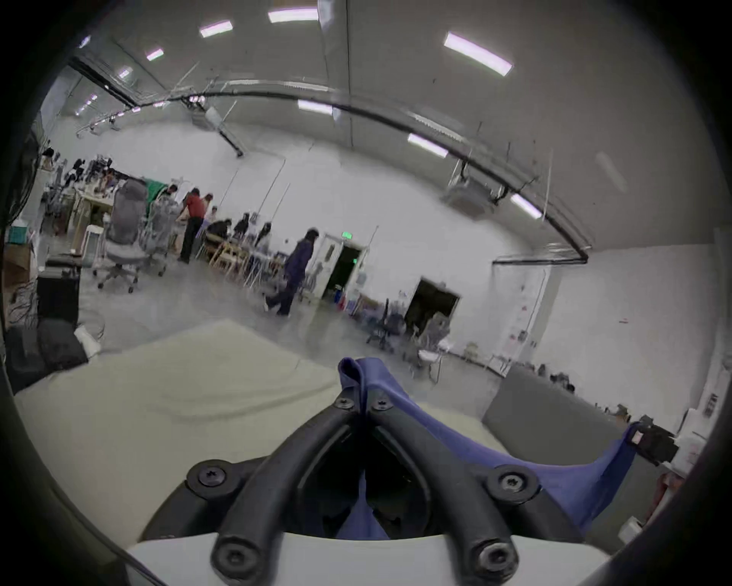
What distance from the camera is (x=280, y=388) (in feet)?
2.873

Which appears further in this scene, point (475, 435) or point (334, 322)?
point (334, 322)

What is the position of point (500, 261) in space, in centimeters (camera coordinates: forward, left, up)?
(666.7, -470.2, 114.9)

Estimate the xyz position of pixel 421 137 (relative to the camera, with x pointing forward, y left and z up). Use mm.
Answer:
(2945, -916, 2624)

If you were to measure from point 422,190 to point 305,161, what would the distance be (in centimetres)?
421.9

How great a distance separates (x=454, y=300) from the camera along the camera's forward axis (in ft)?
23.337

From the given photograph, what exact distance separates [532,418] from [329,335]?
133.97 inches

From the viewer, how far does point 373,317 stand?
5.665 m

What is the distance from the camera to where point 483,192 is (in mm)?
3262

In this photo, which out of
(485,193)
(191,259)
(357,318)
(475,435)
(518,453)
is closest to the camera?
(518,453)

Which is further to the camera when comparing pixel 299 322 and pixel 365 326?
pixel 365 326

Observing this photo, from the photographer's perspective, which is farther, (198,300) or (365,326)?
(365,326)

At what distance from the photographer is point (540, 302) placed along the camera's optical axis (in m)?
5.900

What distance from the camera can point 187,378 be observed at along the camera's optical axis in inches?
23.55

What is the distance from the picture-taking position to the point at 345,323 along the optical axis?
5.264 m

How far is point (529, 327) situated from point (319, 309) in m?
6.848

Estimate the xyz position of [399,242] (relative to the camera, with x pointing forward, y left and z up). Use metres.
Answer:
(6.913, -1.095, 1.690)

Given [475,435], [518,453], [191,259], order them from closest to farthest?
[518,453], [475,435], [191,259]

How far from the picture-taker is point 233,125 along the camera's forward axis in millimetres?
6025

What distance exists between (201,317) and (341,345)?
2.263 metres

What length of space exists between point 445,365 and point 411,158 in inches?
243.36

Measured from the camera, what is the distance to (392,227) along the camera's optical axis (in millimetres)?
6867

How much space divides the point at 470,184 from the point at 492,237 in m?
4.630
